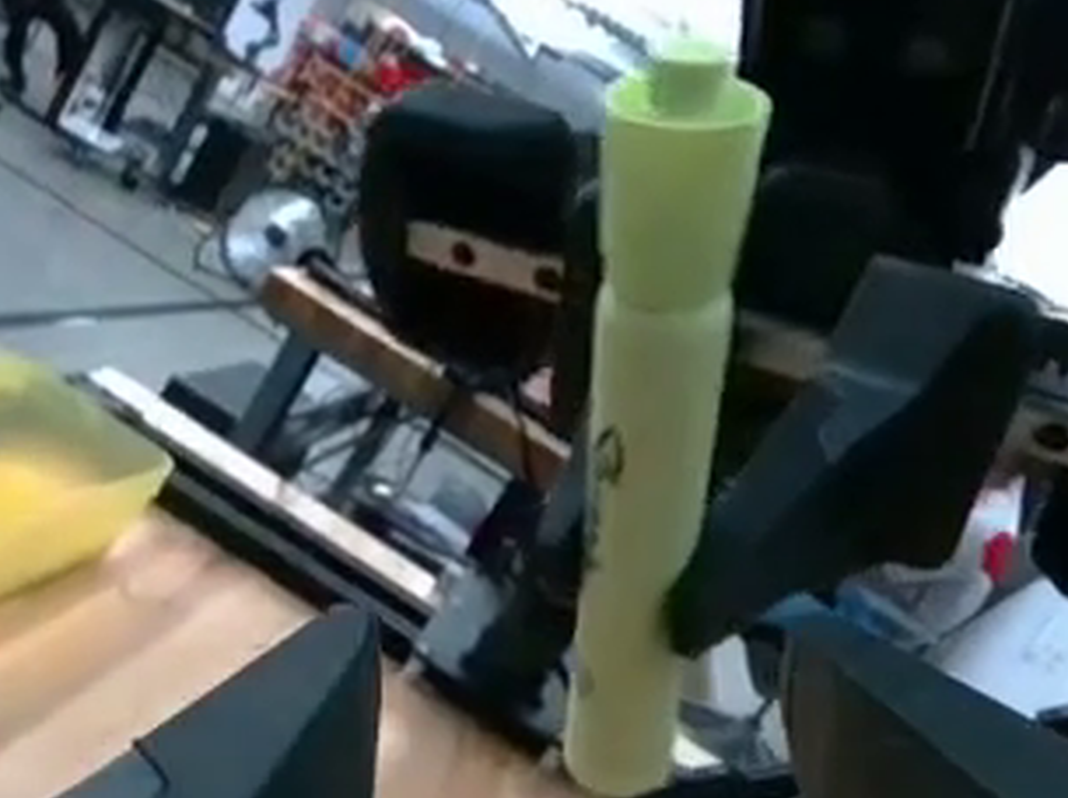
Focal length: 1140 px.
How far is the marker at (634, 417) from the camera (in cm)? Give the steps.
Real span ~ 1.8 cm
Edge pixels: (585, 411), (717, 428)
Span in pixels = sqrt((717 - 585)**2 + (428 - 411)**2) = 133 px
Depth = focal length * real span / span in pixels = 1140 * 1.8 / 133 = 15.4 cm
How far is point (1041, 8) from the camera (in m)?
0.195
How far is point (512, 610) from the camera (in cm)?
77.4
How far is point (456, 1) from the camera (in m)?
4.618
